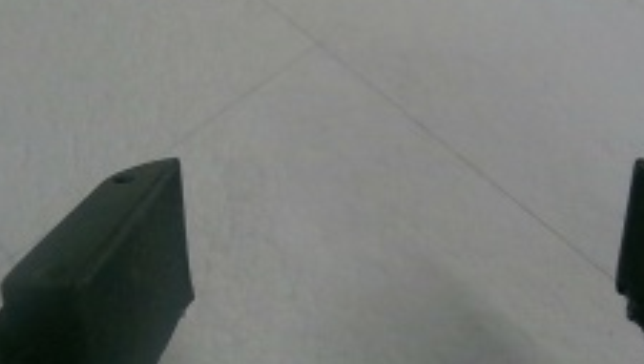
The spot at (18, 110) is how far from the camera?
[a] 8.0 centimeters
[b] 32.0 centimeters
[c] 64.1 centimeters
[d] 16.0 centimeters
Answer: d
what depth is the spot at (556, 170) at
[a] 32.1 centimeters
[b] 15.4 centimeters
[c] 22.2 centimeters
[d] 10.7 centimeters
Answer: b
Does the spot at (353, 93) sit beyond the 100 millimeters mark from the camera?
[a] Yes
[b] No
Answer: a
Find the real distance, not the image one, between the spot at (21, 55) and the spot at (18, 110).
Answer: 1.8 centimeters
